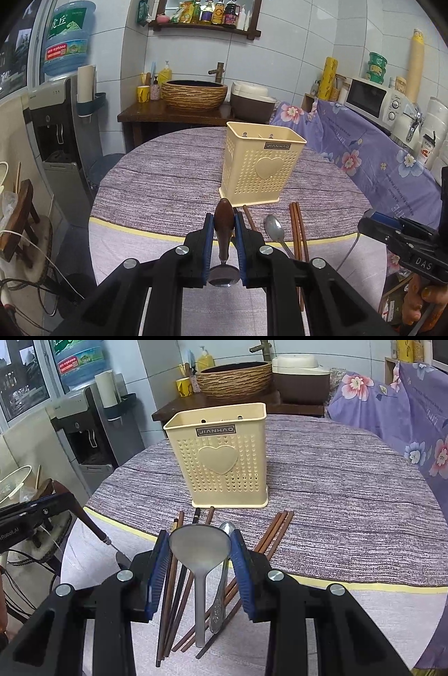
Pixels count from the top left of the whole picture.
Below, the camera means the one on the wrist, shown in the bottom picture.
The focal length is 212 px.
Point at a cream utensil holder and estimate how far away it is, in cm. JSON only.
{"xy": [220, 456], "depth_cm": 29.3}
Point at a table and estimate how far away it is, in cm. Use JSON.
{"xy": [354, 484], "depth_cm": 31.5}
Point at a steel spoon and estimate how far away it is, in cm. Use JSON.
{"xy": [200, 553], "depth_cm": 12.2}
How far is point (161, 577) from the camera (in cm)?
9.1
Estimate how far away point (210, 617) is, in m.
0.20
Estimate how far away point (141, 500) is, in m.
0.42
